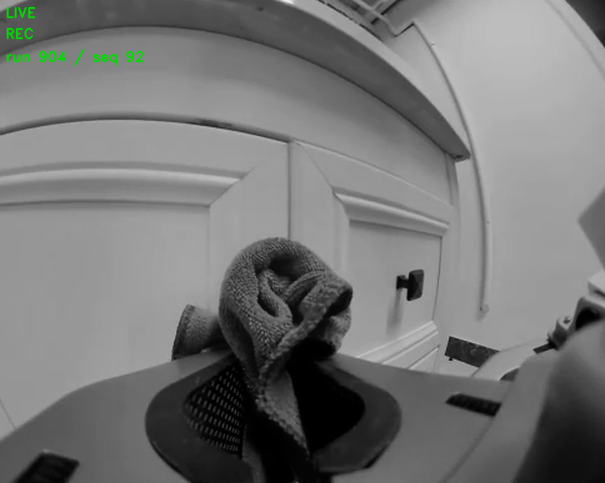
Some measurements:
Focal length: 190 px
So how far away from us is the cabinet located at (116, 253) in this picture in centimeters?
roughly 7.0 cm

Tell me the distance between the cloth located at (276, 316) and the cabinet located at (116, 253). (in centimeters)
roughly 9.0 cm

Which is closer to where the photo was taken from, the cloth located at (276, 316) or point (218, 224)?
the cloth located at (276, 316)

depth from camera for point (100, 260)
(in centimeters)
roughly 6.5 cm

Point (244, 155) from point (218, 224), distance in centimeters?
roughly 4.5 cm

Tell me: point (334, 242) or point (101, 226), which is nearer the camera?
point (101, 226)

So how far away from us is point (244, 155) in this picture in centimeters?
roughly 10.5 cm

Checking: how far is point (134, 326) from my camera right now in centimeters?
roughly 7.2 cm

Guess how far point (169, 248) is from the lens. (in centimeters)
roughly 8.6 cm

